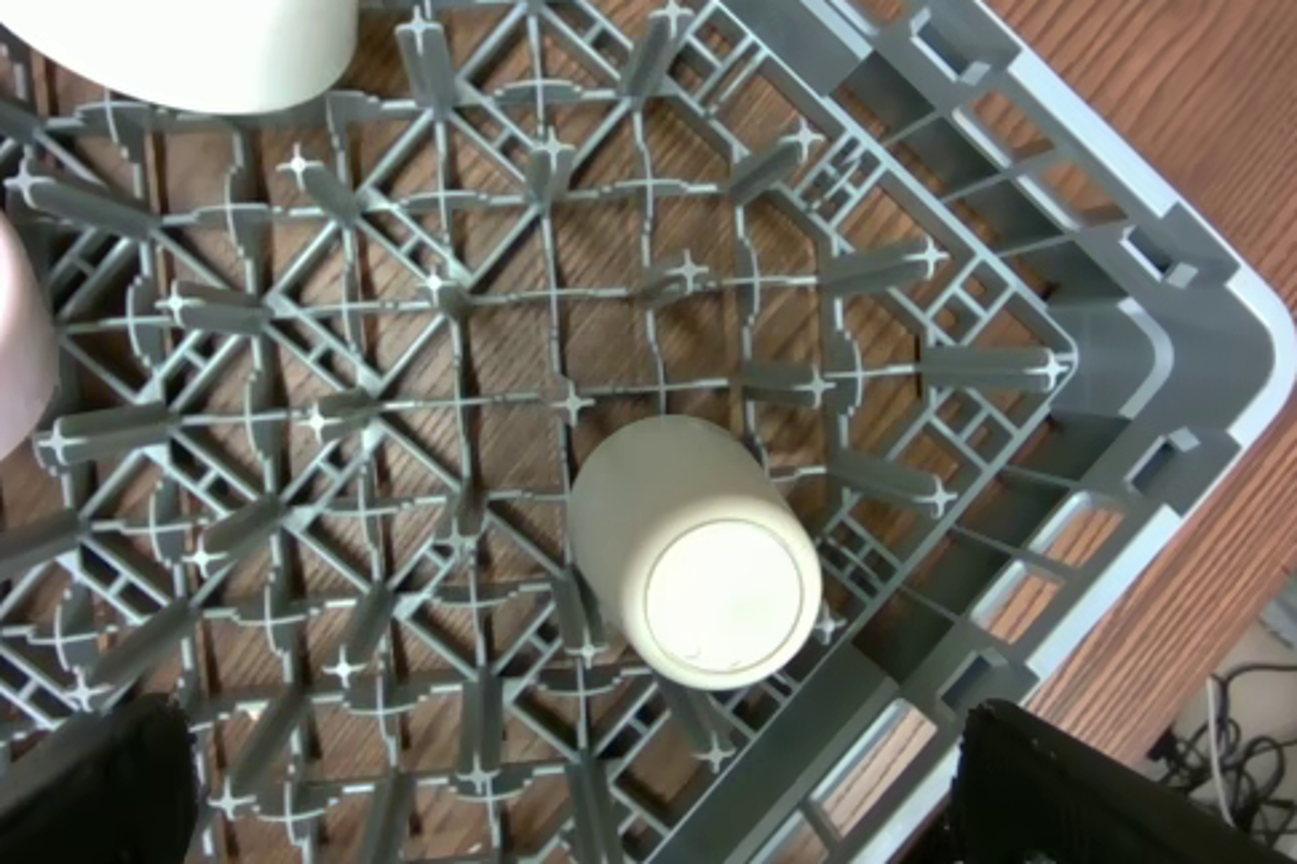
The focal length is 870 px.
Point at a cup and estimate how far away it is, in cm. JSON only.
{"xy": [701, 565], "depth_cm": 24.2}
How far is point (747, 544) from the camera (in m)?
0.240
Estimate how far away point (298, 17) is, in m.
0.248
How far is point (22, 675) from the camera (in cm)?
33.5
